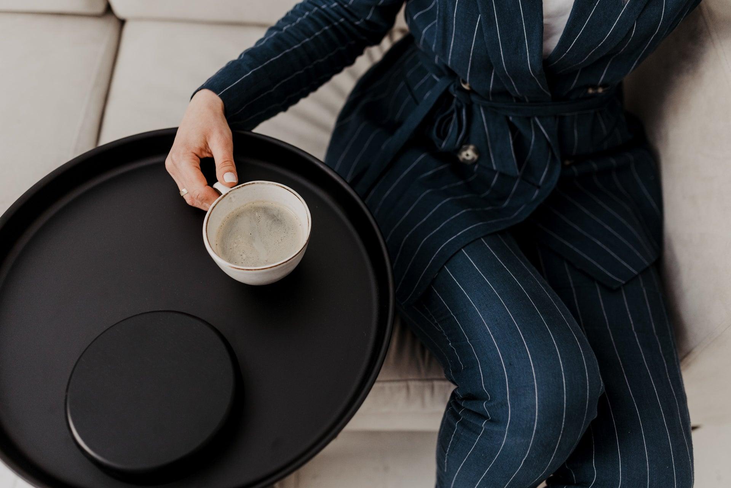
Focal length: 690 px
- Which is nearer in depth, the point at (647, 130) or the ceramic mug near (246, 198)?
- the ceramic mug near (246, 198)
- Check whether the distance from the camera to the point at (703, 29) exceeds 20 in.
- yes
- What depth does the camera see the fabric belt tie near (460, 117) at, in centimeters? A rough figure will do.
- roughly 74 cm
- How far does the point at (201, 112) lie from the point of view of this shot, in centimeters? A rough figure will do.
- roughly 65 cm
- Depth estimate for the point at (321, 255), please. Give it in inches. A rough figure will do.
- roughly 25 in
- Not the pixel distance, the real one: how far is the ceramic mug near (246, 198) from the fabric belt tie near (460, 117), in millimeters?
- roughly 270 mm
